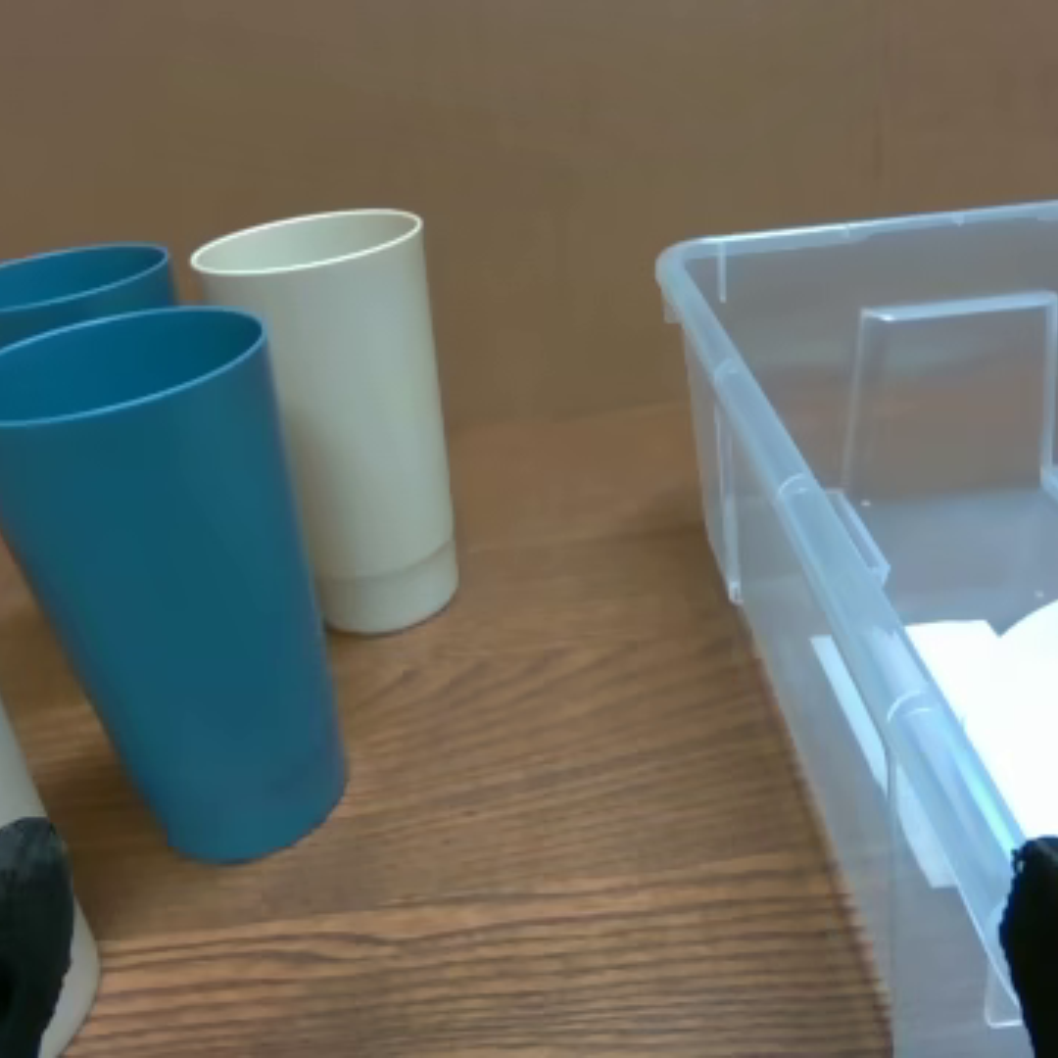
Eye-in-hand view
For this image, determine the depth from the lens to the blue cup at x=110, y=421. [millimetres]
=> 231 millimetres
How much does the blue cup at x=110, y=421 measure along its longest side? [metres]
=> 0.179 metres
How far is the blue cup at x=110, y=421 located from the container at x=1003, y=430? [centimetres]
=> 40.3 centimetres
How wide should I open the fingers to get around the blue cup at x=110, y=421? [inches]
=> 2.9 inches
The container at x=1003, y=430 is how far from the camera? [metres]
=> 0.464 metres
